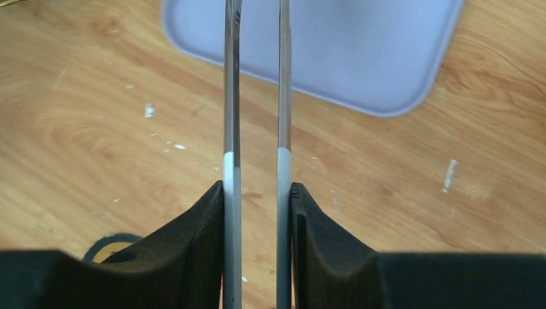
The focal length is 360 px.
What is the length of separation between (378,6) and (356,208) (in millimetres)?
159

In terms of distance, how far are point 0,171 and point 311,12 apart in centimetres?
32.5

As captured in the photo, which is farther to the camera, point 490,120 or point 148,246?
point 490,120

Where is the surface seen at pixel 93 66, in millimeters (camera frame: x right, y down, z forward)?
(-161, -79, 318)

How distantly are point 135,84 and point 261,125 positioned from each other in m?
0.119

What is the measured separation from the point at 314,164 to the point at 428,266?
0.844ft

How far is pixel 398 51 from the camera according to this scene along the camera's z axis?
0.271 metres

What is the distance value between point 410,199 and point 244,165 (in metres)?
0.136

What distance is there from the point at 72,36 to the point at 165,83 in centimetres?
10.0

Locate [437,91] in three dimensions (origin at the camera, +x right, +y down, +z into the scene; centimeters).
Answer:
(12.6, -4.8, 27.1)

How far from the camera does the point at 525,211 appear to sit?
0.266 metres

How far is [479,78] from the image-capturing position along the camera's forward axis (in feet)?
0.870

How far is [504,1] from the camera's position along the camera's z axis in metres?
0.258

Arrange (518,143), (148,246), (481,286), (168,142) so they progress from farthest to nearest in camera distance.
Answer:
1. (168,142)
2. (518,143)
3. (148,246)
4. (481,286)

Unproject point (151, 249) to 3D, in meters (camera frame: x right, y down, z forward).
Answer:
(-0.027, 0.021, 0.079)

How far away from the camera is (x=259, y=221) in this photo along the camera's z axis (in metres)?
0.301

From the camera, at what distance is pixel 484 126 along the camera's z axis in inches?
10.51

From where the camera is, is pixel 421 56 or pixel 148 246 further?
pixel 421 56

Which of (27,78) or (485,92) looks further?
(27,78)

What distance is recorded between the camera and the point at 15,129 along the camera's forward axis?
1.100 feet

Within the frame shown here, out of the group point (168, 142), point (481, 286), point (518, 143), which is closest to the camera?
point (481, 286)

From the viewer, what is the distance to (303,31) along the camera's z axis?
0.926 feet

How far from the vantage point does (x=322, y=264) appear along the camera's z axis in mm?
68
